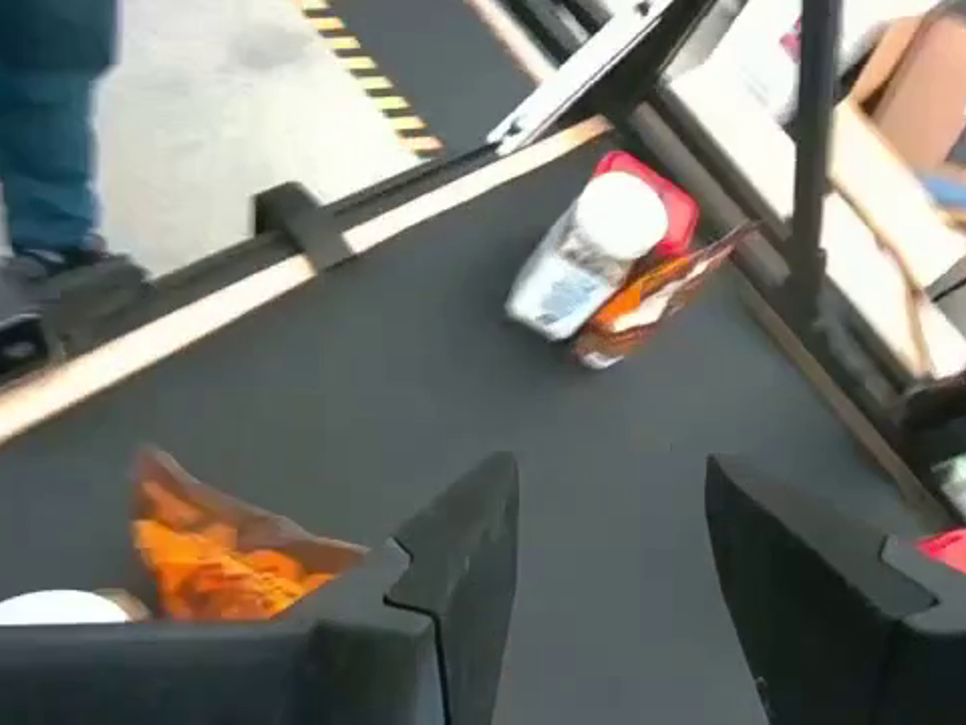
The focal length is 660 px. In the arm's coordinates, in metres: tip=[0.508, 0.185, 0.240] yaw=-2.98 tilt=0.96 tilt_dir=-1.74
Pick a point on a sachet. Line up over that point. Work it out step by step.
Sachet: at (649, 301)
Spot straight below the gripper: (343, 646)
Offset right in the image ≈ 0.124 m
Offset up in the image ≈ 0.175 m
Image right, in the arm's axes = (cos(yaw), sin(yaw)) = (cos(-2.98), sin(-2.98)) = (-0.987, -0.161)
Image up, in the arm's axes = (-sin(yaw), cos(yaw)) = (0.161, -0.987)
Move = offset right · image right + offset up · image up = 0.124 · (-0.987, -0.161) + 0.175 · (0.161, -0.987) = (-0.094, -0.193) m
Goal = tip + move = (0.508, 0.185) + (-0.094, -0.193) = (0.414, -0.008) m
Distance to move = √((-0.094)² + (-0.193)²) = 0.215 m
Lined up to begin with (within 0.02 m)? 0.215 ≥ 0.02, so no
